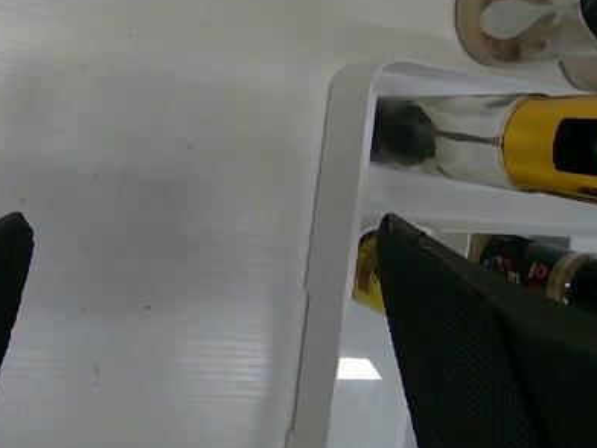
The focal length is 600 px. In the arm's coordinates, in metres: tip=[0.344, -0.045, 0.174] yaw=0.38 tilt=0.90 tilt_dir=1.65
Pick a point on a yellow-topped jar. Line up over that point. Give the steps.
Yellow-topped jar: at (590, 151)
Spot straight below the gripper: (100, 175)
Error right in the picture ~ 0.142 m
Error up in the picture ~ 0.016 m
Picture right, in the arm's axes = (cos(yaw), sin(yaw)) = (cos(0.38), sin(0.38)) = (0.929, 0.371)
Picture up, in the arm's axes = (-sin(yaw), cos(yaw)) = (-0.371, 0.929)
Move = error right * picture right + error up * picture up = 0.142 * (0.929, 0.371) + 0.016 * (-0.371, 0.929) = (0.126, 0.068) m
Target = tip + move = (0.344, -0.045) + (0.126, 0.068) = (0.470, 0.023) m
Length of the move = sqrt(0.126**2 + 0.068**2) = 0.143 m
Lined up already (within 0.02 m)? 0.143 >= 0.02, so no
